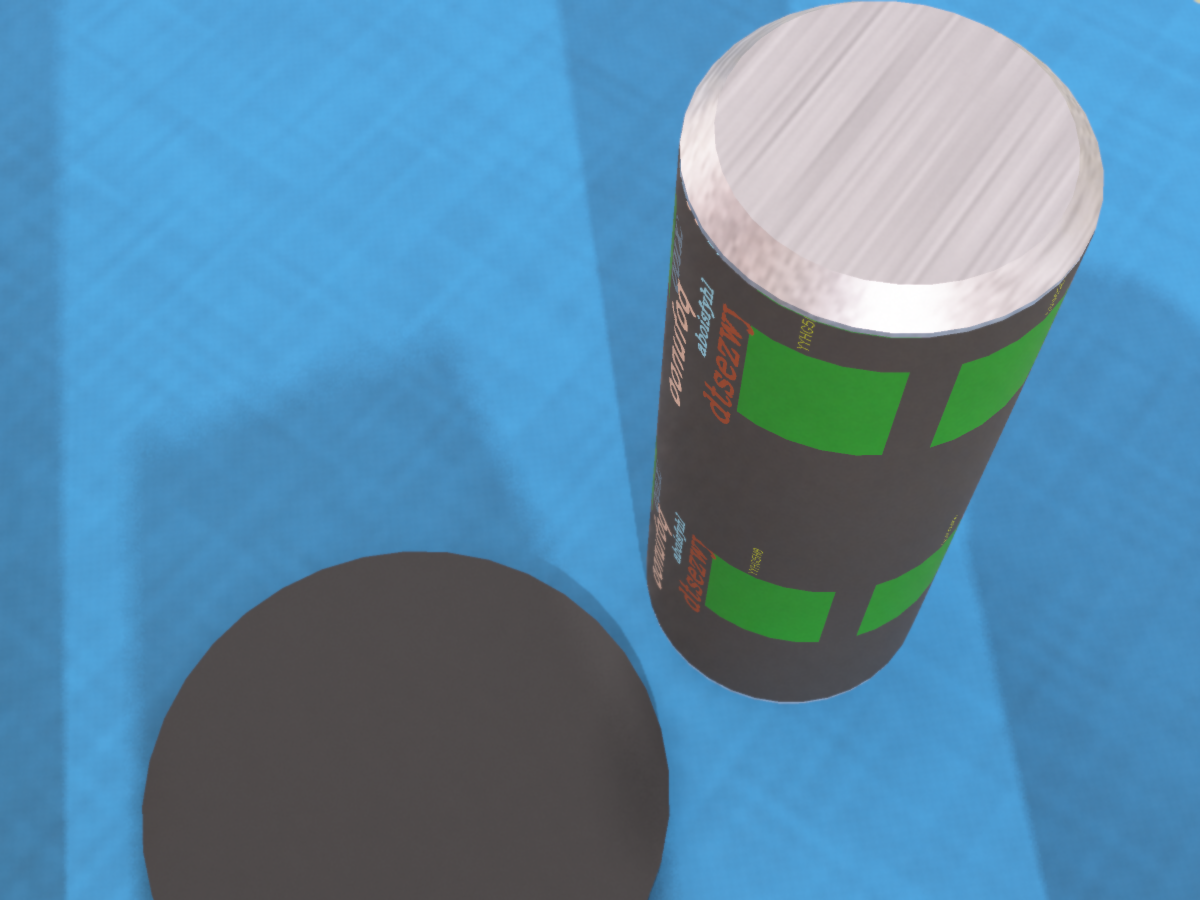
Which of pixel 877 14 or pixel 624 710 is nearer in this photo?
pixel 877 14

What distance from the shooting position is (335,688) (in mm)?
297

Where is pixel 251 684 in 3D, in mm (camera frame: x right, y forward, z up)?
(-65, 297, -44)

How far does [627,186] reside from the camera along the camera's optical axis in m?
0.360

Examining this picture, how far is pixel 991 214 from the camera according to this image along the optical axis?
189mm

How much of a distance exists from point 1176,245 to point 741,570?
160 millimetres

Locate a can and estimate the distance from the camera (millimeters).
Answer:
(849, 328), 187 millimeters

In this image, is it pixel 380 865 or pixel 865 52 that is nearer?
pixel 865 52

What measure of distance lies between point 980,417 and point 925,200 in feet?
0.116

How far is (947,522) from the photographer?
0.244 m

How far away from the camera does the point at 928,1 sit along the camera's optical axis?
1.274ft

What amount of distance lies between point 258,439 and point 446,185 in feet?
0.247

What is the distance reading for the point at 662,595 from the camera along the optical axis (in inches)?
11.43

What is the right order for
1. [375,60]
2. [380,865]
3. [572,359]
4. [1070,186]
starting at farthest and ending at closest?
[375,60] → [572,359] → [380,865] → [1070,186]

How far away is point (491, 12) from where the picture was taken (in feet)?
1.265

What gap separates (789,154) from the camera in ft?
0.635

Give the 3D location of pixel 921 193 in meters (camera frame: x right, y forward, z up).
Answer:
(0.039, 0.191, 0.031)

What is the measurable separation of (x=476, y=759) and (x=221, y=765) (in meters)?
0.047
